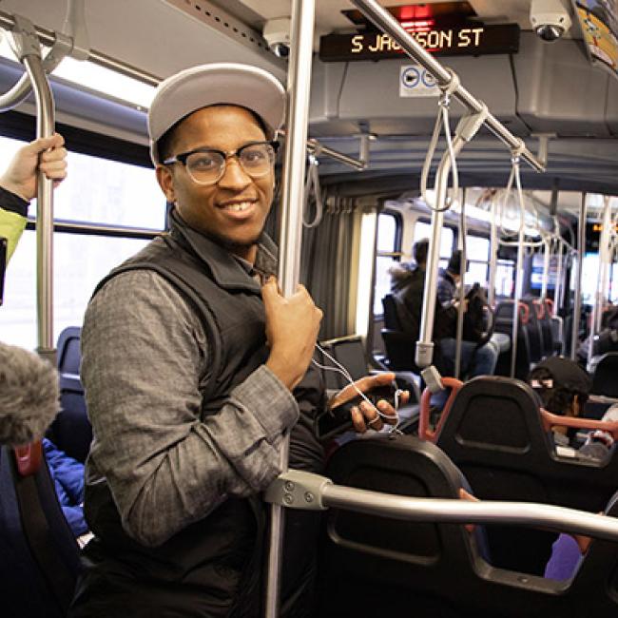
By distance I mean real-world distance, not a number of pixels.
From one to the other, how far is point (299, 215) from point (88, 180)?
10.1ft

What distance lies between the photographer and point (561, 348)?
8.64 m

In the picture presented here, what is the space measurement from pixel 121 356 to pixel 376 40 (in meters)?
2.59

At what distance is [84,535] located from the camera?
2.83 metres

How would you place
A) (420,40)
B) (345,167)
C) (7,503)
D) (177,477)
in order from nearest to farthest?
1. (177,477)
2. (7,503)
3. (420,40)
4. (345,167)

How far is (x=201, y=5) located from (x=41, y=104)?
5.26 ft

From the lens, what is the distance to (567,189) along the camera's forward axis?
4824 millimetres

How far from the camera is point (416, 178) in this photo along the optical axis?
5152 millimetres

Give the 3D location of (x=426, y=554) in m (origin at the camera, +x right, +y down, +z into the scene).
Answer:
(0.22, 0.46, 1.30)

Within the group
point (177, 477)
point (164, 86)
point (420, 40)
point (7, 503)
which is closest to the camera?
point (177, 477)

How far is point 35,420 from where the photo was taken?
89cm

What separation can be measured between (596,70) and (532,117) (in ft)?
1.10

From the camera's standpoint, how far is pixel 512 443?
251 centimetres

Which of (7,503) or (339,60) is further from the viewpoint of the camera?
(339,60)

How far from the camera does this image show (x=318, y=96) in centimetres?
364

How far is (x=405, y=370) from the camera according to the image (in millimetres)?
6188

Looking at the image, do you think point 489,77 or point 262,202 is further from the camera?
point 489,77

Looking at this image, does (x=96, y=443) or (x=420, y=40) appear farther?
(x=420, y=40)

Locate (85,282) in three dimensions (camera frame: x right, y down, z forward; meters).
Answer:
(-1.30, -0.15, 4.02)

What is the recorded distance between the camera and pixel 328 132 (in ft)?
12.9

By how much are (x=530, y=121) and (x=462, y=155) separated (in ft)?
2.69

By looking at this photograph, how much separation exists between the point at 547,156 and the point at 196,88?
10.2 ft

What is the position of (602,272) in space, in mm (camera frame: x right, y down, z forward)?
(2737, -342, 6461)
